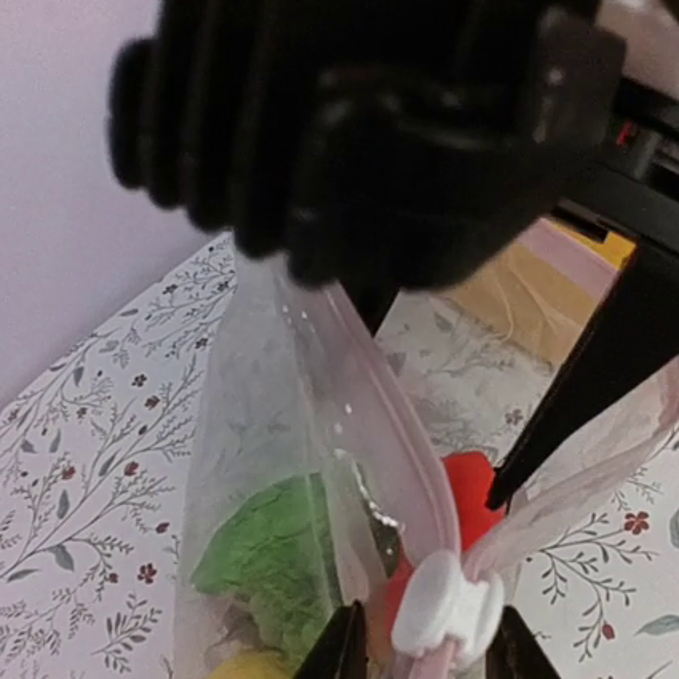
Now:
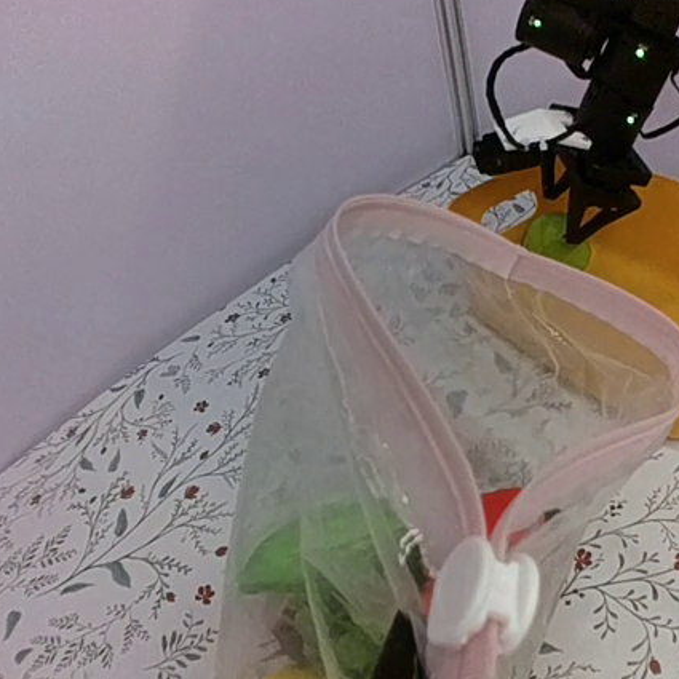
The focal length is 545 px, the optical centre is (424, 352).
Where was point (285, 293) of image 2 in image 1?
[223, 261]
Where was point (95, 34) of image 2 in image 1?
[23, 5]
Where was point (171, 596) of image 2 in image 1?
[114, 577]
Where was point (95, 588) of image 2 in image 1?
[40, 574]
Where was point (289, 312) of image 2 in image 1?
[227, 280]
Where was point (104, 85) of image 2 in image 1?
[33, 57]
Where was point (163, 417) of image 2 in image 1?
[102, 394]
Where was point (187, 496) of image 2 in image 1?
[127, 472]
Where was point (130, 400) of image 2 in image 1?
[69, 378]
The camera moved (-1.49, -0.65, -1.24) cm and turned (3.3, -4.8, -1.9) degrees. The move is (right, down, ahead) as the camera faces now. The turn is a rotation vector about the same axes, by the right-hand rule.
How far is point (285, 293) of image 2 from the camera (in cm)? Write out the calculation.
Same point in image 1: (223, 261)
Lens distortion: too large to triangulate
Depth: about 65.0 cm
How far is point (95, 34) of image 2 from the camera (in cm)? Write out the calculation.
Same point in image 1: (23, 5)
Lens distortion: too large to triangulate
Depth: about 42.5 cm
